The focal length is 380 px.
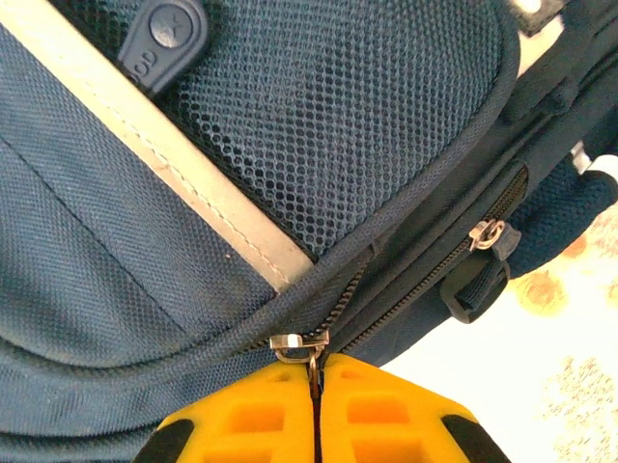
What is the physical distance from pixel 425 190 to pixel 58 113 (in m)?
0.079

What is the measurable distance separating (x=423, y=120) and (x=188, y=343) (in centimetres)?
7.3

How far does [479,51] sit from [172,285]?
8.8 cm

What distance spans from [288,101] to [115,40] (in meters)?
0.037

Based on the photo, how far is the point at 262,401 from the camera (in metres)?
0.070

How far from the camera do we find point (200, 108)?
78mm

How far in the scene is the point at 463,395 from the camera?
23.4cm

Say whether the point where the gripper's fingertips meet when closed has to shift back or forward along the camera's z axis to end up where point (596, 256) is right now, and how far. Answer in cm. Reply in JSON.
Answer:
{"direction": "forward", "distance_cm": 14.9}

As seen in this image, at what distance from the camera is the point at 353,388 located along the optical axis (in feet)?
0.237

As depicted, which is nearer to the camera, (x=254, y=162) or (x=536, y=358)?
(x=254, y=162)

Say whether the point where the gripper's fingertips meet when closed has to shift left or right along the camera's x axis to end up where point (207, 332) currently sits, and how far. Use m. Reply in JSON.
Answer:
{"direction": "left", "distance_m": 0.025}

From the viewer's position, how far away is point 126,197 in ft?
0.257

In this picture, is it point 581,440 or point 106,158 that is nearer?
point 106,158

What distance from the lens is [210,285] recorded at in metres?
0.083

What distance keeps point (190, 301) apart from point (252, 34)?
59 millimetres

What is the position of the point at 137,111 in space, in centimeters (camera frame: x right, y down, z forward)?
(-3.5, -2.4, 7.5)

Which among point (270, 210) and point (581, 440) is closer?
point (270, 210)

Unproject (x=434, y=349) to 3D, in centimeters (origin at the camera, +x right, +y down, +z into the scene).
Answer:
(7.6, 7.4, 23.5)

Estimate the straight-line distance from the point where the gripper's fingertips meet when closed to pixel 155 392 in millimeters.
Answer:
41

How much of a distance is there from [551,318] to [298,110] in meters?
0.238

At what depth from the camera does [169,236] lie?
3.15 inches

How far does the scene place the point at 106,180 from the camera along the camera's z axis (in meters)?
0.078

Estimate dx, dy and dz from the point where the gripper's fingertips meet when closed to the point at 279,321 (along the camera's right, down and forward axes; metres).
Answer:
(-0.008, -0.016, -0.011)

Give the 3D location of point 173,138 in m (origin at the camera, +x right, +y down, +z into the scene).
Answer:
(-0.028, -0.019, 0.077)

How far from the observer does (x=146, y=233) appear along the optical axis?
0.080 meters
